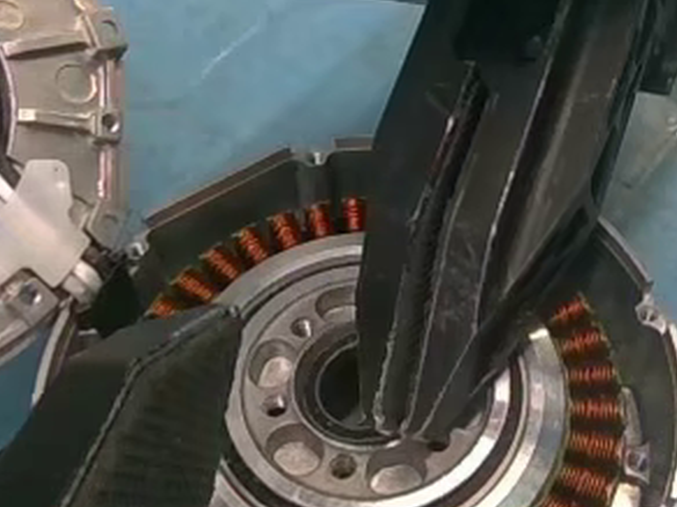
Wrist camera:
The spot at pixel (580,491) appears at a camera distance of 0.120 m.
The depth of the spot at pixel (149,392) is 0.080 m.
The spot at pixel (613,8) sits 0.125 m from the camera.
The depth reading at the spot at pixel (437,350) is 0.121 m.
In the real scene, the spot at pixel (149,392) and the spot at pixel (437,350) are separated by 0.051 m, point to point.
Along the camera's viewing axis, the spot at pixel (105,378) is 0.082 m out.
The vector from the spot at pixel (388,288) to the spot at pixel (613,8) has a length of 0.051 m.
